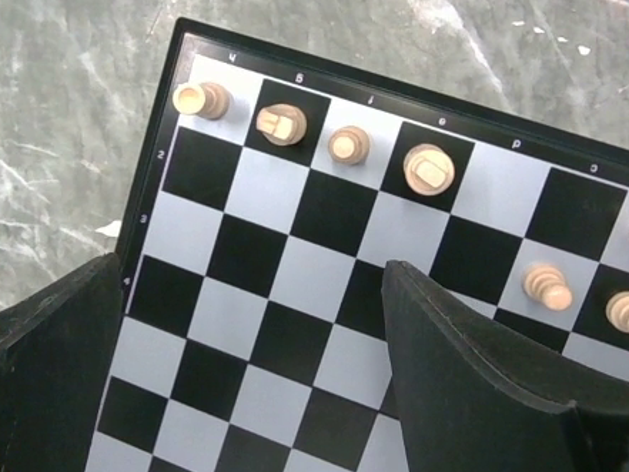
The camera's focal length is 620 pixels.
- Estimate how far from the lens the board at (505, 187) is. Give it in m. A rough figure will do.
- 0.26 m
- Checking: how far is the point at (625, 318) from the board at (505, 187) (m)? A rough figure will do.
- 0.07 m
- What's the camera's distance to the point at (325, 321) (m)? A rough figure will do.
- 0.28 m
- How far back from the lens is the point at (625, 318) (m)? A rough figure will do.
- 0.25 m
